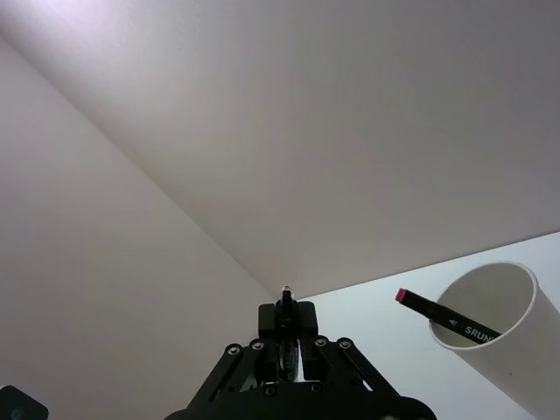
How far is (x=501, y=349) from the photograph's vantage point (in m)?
0.231

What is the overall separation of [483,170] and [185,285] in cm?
72.7

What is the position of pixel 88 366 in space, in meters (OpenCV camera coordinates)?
(-0.407, 0.335, 0.734)

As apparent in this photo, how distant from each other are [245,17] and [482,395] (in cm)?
53.6

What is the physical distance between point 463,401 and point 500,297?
0.145 m

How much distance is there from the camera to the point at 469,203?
0.467 m

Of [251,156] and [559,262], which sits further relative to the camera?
[251,156]

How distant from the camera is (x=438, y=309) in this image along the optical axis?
0.917 ft

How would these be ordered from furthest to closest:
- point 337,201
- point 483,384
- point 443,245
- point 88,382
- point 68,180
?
point 68,180 → point 88,382 → point 337,201 → point 443,245 → point 483,384

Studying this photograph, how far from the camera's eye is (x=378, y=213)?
1.901ft

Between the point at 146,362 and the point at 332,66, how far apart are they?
743mm

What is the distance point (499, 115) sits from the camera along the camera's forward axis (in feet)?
1.228

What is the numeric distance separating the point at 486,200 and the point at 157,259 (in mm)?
738

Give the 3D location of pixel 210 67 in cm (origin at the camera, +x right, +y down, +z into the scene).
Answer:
(-11.2, -23.7, 57.0)

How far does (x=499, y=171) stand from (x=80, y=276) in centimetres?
83.1

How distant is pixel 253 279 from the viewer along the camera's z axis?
1005 millimetres

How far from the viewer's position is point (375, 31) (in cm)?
39.1

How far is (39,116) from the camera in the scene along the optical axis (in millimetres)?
848

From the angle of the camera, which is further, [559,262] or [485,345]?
[559,262]

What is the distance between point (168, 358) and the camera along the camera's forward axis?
32.23 inches

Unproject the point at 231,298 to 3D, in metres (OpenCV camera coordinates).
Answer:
(-0.128, 0.243, 0.948)

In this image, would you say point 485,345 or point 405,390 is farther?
point 405,390

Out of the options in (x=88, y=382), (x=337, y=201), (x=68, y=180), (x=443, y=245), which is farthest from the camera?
(x=68, y=180)
